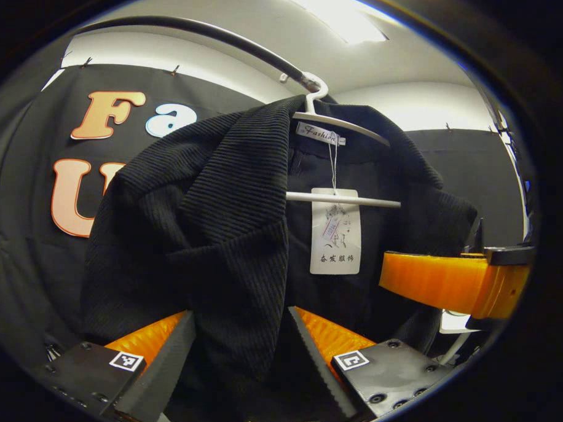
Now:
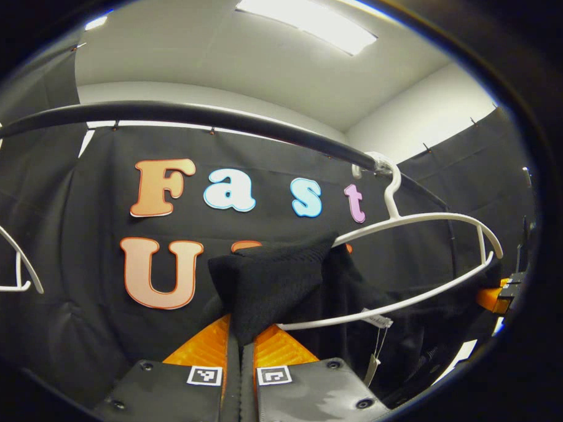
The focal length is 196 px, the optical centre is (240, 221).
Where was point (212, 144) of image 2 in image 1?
[169, 83]
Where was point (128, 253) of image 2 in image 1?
[59, 175]
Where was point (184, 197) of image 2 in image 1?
[126, 124]
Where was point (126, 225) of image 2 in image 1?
[64, 148]
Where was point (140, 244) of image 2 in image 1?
[72, 165]
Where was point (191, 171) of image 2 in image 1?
[140, 102]
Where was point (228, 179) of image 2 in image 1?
[174, 113]
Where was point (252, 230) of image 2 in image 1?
hidden
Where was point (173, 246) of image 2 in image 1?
[104, 167]
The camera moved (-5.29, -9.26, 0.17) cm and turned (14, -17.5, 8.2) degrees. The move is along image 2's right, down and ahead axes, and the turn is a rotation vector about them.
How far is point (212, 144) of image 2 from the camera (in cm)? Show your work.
Same point in image 1: (169, 83)
Lens distortion: too large to triangulate
Depth by eye ~ 92.8 cm
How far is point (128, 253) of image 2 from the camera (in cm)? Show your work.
Same point in image 1: (59, 175)
Lens distortion: too large to triangulate
Depth by eye ~ 61.7 cm
